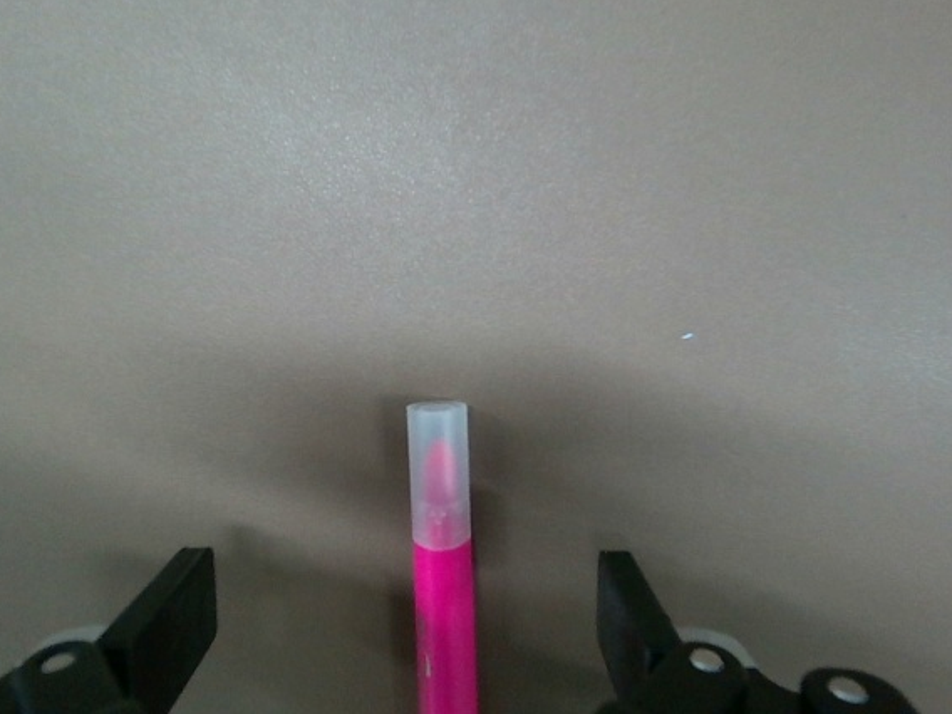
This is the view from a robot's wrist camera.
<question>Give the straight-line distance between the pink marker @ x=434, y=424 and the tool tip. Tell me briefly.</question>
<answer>The distance separating the pink marker @ x=434, y=424 from the fingertips is 37 millimetres.</answer>
